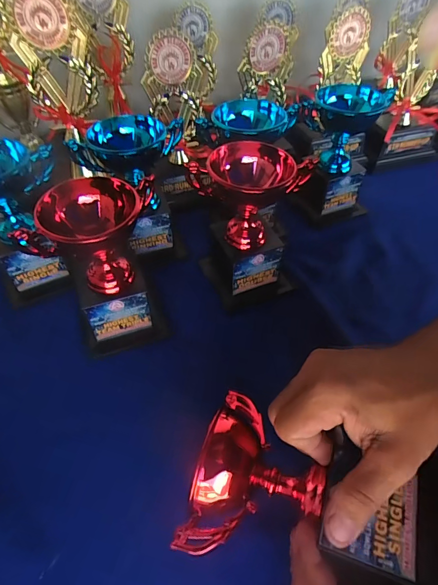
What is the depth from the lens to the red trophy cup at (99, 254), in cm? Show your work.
Opposite edges: (71, 178), (103, 353)
Physical span across the view ≈ 16.2 cm
Span in the image = √((103 − 71)² + (353 − 178)²) = 178 px
Focal length ≈ 360 px
Distance = focal length × physical span ÷ span in the image = 360 × 16.2 ÷ 178 = 32.8 cm
